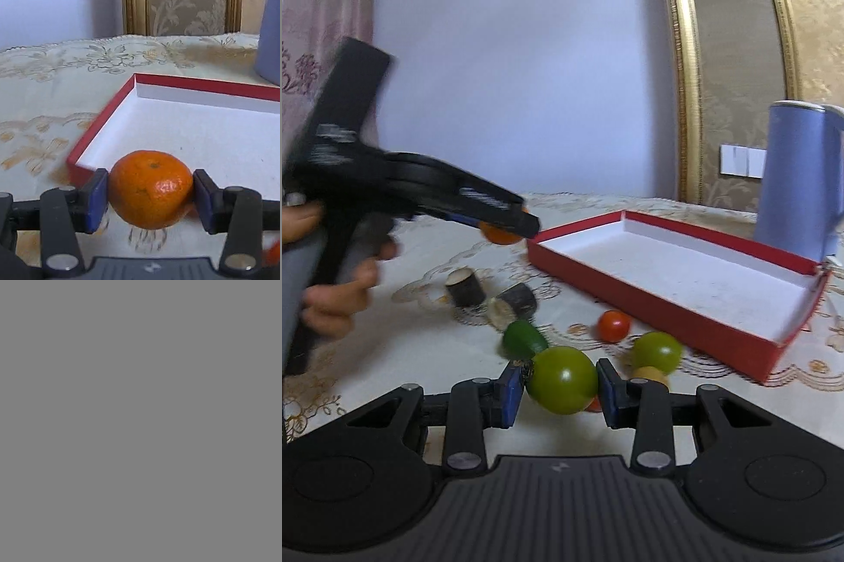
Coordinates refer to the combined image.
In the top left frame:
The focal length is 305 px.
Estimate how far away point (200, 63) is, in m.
0.53
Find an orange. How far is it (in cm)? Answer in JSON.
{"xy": [151, 195], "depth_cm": 12.2}
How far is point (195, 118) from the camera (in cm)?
36.4
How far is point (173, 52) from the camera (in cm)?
57.6
